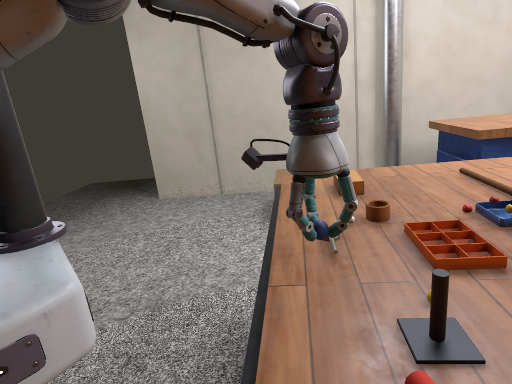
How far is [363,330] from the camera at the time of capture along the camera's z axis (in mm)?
582

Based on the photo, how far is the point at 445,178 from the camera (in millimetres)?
1407

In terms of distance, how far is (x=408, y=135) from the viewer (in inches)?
170.10

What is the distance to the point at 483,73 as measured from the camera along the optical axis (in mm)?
4012

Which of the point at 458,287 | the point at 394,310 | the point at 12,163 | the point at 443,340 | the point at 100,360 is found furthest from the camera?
the point at 100,360

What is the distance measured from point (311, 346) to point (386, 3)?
4224 millimetres

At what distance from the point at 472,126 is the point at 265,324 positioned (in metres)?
3.224

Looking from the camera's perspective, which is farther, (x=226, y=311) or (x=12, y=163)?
(x=226, y=311)

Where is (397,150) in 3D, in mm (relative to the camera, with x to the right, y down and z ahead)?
(1823, -535, 4135)

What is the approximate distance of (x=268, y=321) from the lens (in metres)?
0.634

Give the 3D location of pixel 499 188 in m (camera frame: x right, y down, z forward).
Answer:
(0.894, -0.013, 1.178)

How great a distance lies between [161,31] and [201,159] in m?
1.784

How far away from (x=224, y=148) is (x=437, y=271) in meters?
4.275

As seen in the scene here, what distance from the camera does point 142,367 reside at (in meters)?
1.739

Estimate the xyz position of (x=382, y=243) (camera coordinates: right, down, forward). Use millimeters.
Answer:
(352, 143, 893)

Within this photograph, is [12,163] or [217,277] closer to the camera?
[12,163]

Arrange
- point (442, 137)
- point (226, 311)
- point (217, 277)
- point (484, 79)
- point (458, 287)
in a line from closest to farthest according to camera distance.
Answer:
1. point (458, 287)
2. point (226, 311)
3. point (217, 277)
4. point (442, 137)
5. point (484, 79)

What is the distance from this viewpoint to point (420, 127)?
4275 millimetres

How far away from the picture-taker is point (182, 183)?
16.001 ft

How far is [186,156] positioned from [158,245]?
5.946 feet

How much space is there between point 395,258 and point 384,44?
378.6 cm

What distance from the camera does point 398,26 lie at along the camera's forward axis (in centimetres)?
373.2

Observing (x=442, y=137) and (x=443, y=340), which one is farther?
(x=442, y=137)
